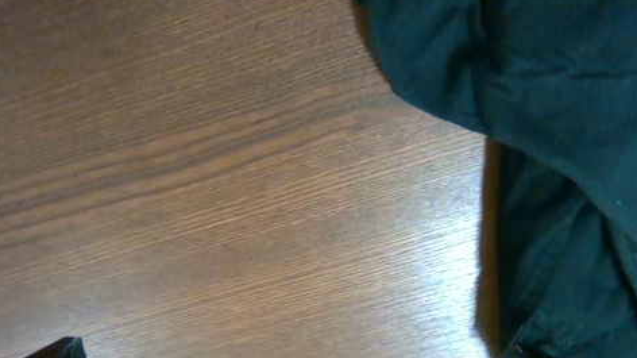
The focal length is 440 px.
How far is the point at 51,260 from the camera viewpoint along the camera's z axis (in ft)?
0.81

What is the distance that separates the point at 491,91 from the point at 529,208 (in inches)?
2.60

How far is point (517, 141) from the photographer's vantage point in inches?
8.88

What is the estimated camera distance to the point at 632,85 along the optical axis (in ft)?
0.71

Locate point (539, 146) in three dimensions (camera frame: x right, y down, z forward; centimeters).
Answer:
(10.8, -1.6, 22.3)

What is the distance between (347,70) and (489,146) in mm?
89

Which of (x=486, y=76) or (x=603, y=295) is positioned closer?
(x=486, y=76)

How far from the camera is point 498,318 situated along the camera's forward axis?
27.5 cm

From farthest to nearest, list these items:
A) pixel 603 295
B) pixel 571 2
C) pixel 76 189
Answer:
pixel 603 295 > pixel 76 189 > pixel 571 2

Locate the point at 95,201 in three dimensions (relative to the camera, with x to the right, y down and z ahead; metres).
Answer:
(-0.128, 0.013, 0.242)

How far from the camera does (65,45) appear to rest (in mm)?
222

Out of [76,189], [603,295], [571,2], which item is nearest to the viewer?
[571,2]

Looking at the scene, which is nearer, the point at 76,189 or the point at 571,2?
the point at 571,2

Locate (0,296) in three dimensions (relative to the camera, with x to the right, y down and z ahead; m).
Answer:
(-0.195, 0.072, 0.251)

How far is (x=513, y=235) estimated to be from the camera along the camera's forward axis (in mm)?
244

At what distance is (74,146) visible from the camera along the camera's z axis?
234 millimetres

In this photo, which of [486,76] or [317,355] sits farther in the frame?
[317,355]

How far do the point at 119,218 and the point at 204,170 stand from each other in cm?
5.8

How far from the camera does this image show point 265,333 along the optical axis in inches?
10.53

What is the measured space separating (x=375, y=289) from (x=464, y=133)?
0.10 metres

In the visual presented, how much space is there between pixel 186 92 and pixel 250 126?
3.8cm

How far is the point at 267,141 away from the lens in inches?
9.47

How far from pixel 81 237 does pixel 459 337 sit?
239mm
